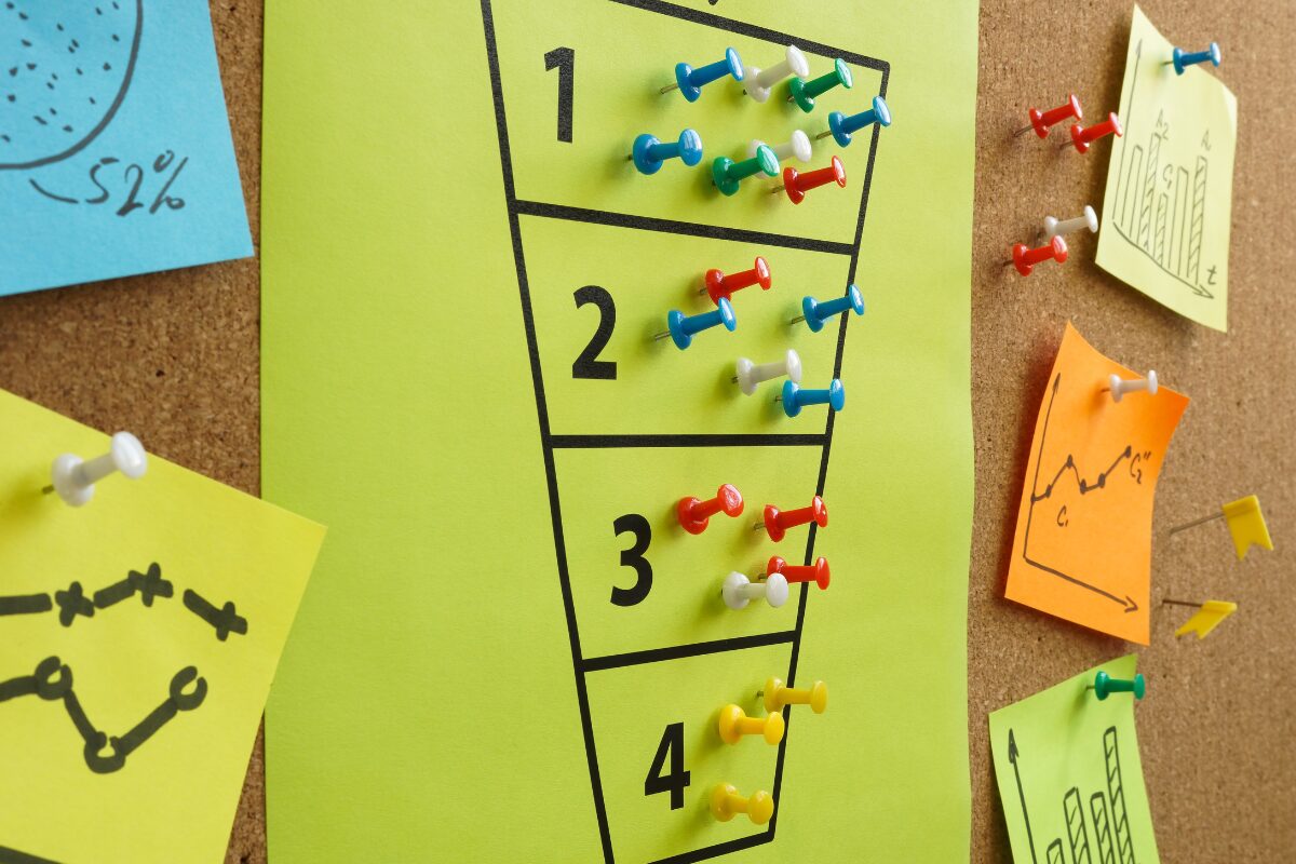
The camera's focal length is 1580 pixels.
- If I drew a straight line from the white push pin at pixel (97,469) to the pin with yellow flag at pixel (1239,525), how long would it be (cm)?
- 36.1 cm
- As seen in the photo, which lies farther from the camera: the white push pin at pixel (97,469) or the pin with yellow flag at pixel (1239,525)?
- the pin with yellow flag
